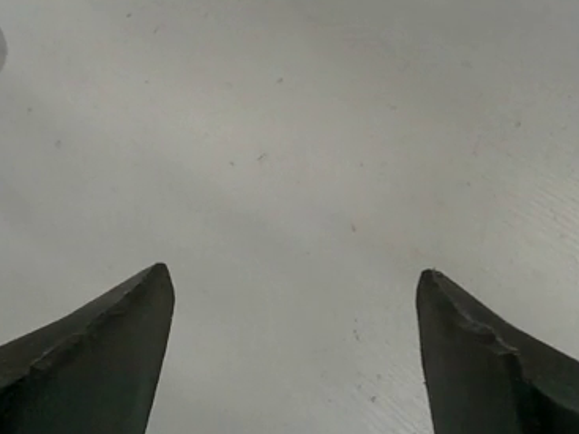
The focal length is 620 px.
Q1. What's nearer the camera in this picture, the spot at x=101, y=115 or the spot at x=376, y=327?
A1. the spot at x=376, y=327

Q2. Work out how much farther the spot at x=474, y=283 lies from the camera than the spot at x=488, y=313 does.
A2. 7.6 inches

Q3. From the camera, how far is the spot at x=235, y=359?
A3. 13.7 inches

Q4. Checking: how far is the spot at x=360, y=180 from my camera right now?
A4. 13.1 inches

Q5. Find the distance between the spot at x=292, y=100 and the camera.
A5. 13.7 inches

